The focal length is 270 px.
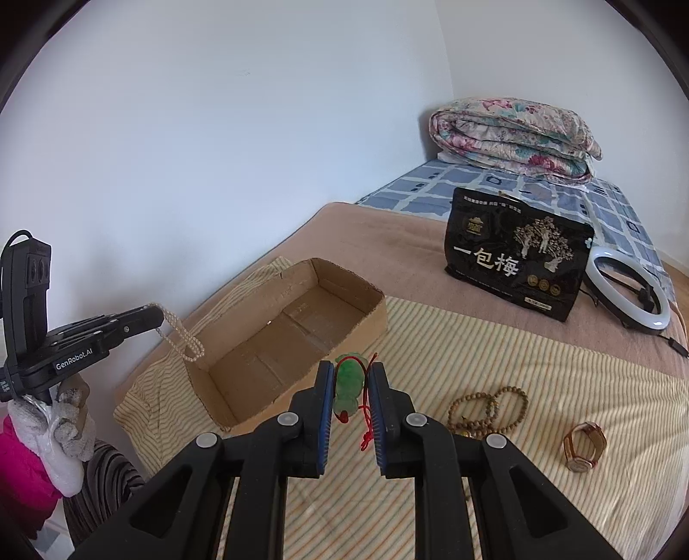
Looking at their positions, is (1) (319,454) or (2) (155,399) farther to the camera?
(2) (155,399)

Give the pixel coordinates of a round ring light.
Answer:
[629, 291]

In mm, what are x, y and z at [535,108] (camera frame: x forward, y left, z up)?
(600, -710, 714)

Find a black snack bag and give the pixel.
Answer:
[519, 254]

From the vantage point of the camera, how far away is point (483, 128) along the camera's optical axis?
2.598ft

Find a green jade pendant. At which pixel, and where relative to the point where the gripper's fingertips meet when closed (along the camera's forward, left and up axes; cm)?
(350,381), offset (-1.4, -0.1, -0.1)

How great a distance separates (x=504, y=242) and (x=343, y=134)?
1.846 ft

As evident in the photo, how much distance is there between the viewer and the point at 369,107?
0.69 metres

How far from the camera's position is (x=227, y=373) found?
1.156ft

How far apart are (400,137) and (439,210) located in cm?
45.0

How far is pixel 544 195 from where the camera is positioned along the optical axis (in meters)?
0.66

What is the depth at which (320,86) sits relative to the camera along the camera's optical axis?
533mm

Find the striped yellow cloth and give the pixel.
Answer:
(474,345)

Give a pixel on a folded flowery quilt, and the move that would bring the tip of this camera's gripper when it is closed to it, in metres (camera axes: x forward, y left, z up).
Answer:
(513, 138), offset (0.613, -0.654, 0.667)

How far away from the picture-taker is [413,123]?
894 millimetres

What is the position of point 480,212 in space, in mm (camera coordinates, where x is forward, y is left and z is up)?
(353, -206, 133)

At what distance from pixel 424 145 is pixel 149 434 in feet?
4.35

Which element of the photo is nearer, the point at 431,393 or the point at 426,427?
the point at 426,427

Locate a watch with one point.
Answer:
[584,446]

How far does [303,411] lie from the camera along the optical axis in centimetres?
8.4

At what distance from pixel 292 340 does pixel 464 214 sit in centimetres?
32.9

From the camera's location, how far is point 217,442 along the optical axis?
65 millimetres

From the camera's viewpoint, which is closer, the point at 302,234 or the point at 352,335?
the point at 352,335
